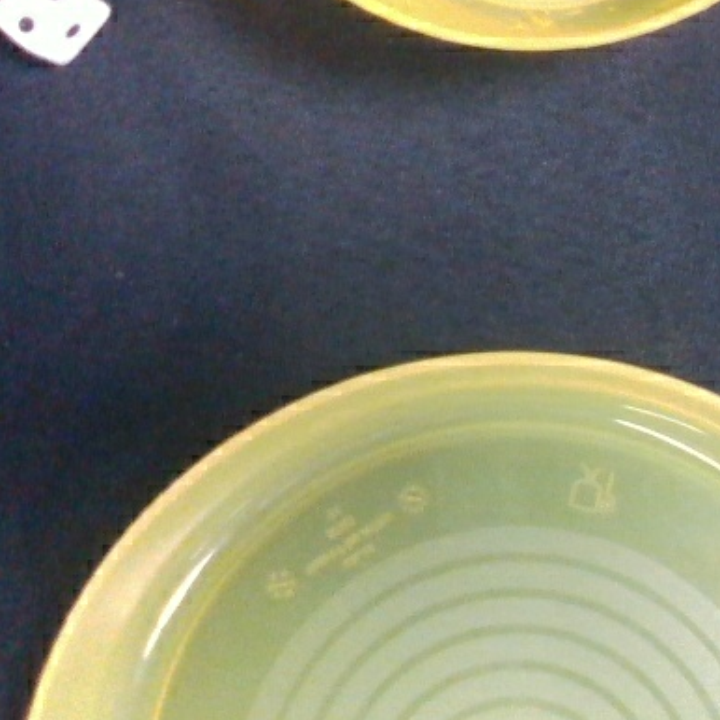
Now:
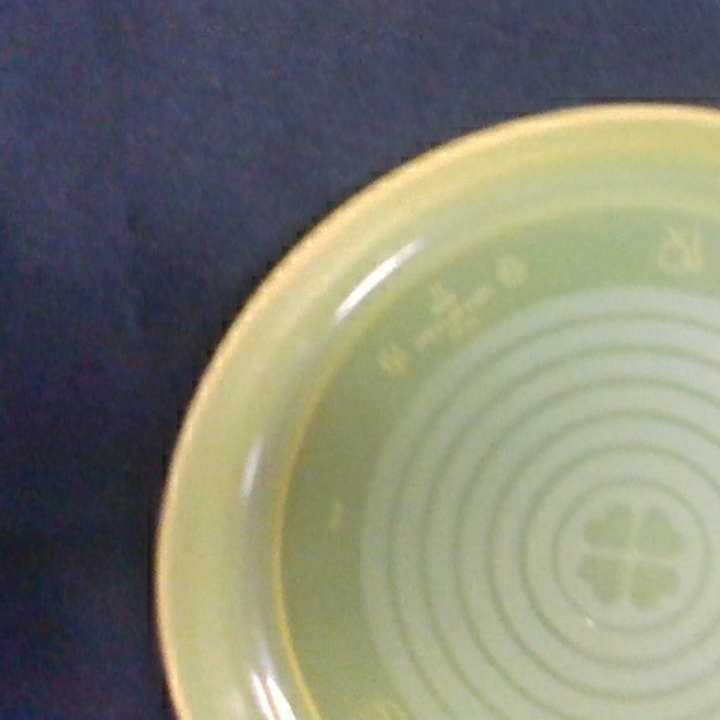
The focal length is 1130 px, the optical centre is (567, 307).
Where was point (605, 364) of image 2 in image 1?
[502, 605]
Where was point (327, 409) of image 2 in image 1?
[202, 632]
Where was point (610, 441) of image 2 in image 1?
[501, 688]
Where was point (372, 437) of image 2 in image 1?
[247, 665]
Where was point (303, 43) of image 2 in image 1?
[213, 240]
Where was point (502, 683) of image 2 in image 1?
out of view
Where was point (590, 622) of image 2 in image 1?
out of view
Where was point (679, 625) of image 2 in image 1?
out of view
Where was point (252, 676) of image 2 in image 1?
out of view
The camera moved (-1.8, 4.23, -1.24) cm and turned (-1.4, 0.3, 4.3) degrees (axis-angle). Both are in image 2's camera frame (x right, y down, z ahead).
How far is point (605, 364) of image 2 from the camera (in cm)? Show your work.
Match in image 1: (502, 605)
Lens distortion: small
Without the rotation = (502, 605) rotated by (1.4, -0.3, -4.3) degrees = (518, 580)
Parallax in y = 580 - 364 = 216 px
Pixels from centre = 580 - 307 = 273 px
Depth = (focal length × move down - pixels from centre × move ahead) / parallax = (1130 × 4.23 - 273 × (-1.24)) / 216 = (4779.9 - (-338.52)) / 216 = 5118.42 / 216 = 23.7 cm
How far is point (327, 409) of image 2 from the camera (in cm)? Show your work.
Match in image 1: (202, 632)
Lens distortion: small
Without the rotation = (202, 632) rotated by (1.4, -0.3, -4.3) degrees = (222, 629)
Parallax in y = 629 - 409 = 220 px
Pixels from centre = 629 - 307 = 322 px
Depth = (focal length × move down - pixels from centre × move ahead) / parallax = (1130 × 4.23 - 322 × (-1.24)) / 220 = (4779.9 - (-399.28)) / 220 = 5179.18 / 220 = 23.5 cm
